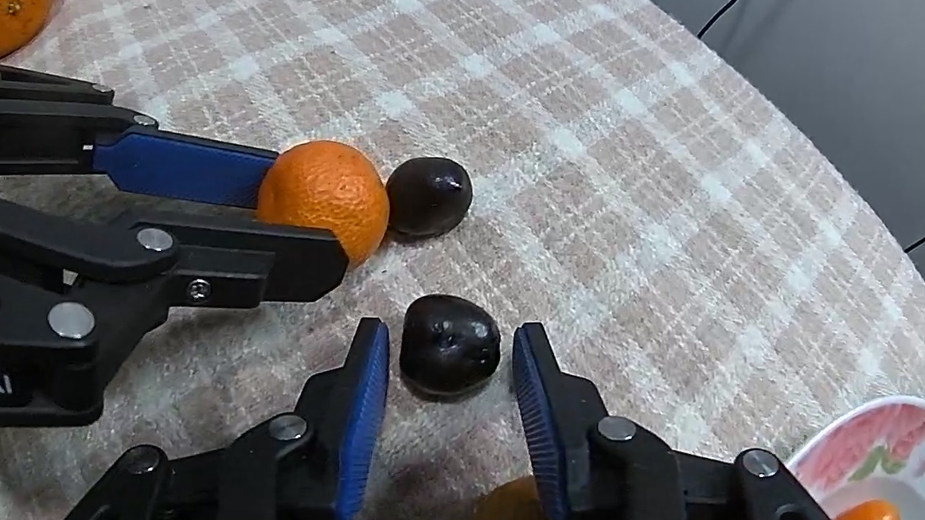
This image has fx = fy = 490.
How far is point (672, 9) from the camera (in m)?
0.376
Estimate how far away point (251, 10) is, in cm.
19.7
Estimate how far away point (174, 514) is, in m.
0.059
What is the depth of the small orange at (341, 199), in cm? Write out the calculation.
Actual size ≈ 3.4 cm
Edges: (271, 167), (387, 221)
Size in pixels = √((387 - 271)² + (221 - 167)²) = 128 px
Depth = focal length × actual size / size in pixels = 490 × 3.4 / 128 = 13.0 cm
